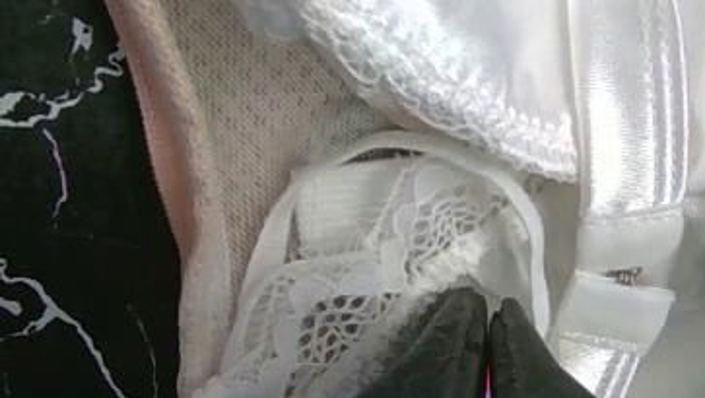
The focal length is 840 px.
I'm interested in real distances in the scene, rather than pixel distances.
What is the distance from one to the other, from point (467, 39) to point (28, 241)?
7.4 centimetres

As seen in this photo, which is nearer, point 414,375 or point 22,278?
point 414,375

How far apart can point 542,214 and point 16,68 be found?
3.18 inches

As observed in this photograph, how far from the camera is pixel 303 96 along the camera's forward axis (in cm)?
13.9

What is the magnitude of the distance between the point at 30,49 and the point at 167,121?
21mm

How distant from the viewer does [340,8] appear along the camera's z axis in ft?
0.359

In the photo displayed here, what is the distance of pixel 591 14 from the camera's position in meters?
0.122

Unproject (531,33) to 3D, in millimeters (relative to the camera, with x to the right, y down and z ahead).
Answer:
(26, -24, 120)

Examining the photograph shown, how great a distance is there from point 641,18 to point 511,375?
0.060 meters

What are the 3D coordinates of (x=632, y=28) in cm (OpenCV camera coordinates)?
(4.3, -2.6, 12.4)

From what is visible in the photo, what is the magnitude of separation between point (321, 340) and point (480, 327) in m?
0.024

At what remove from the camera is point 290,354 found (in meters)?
0.126

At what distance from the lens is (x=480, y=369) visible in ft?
0.363

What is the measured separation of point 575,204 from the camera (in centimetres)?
12.9

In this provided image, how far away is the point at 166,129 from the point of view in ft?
0.445

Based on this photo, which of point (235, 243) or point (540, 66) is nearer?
point (540, 66)

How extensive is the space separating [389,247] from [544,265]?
0.025 metres

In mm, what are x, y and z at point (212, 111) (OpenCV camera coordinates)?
(-21, -14, 136)

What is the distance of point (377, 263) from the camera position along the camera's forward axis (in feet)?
0.428

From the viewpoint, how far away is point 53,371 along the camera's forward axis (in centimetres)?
14.5
